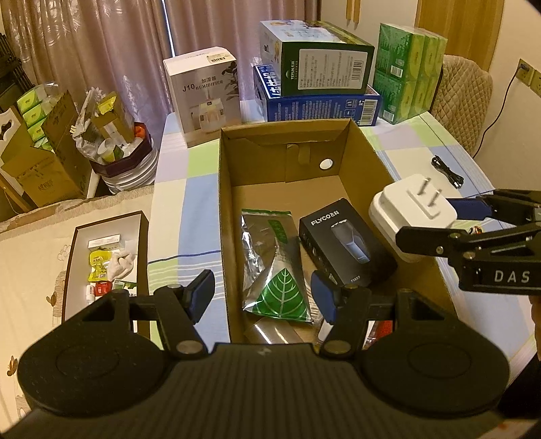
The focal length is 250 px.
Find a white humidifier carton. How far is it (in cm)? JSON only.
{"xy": [202, 78], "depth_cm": 42.4}
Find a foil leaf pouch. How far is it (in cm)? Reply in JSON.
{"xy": [275, 288], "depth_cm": 28.6}
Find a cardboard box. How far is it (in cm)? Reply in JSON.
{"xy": [312, 57], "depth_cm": 42.0}
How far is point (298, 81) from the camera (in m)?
0.461
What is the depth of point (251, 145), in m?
0.388
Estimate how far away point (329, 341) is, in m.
0.062
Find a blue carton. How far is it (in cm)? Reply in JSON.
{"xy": [359, 107], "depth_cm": 52.7}
